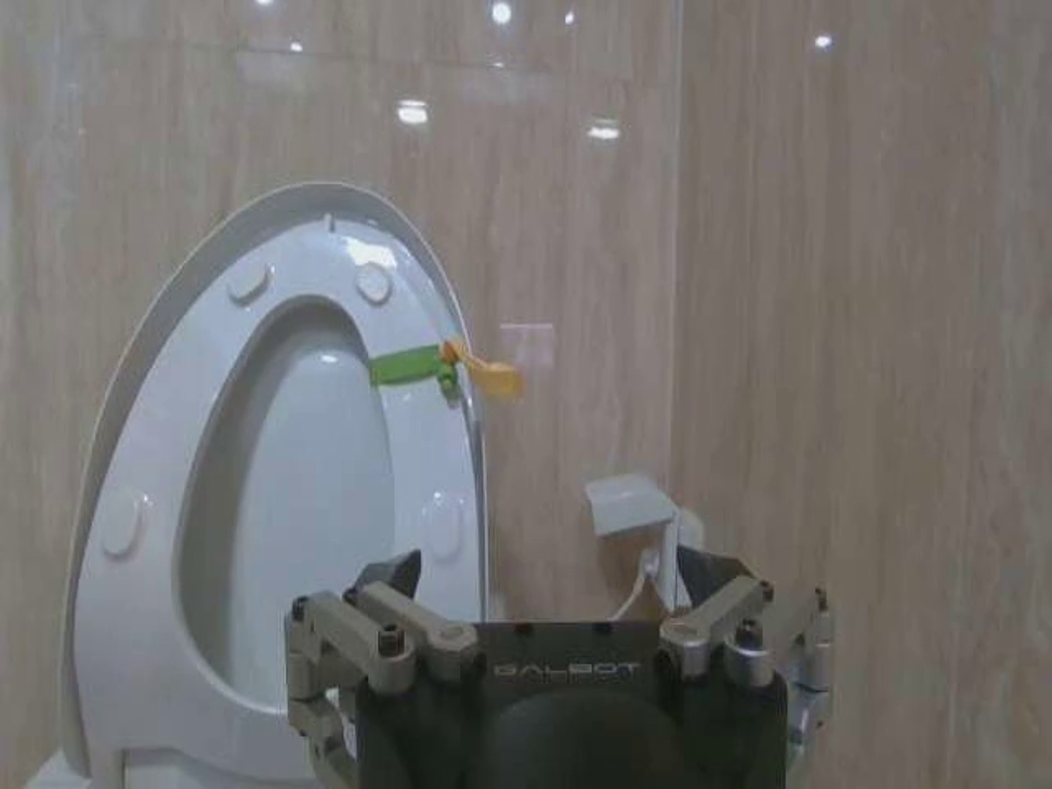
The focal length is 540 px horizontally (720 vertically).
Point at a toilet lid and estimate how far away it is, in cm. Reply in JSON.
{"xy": [253, 469], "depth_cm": 56.7}
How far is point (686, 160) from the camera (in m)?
0.840
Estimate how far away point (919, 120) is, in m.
0.381
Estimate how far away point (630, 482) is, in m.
0.750
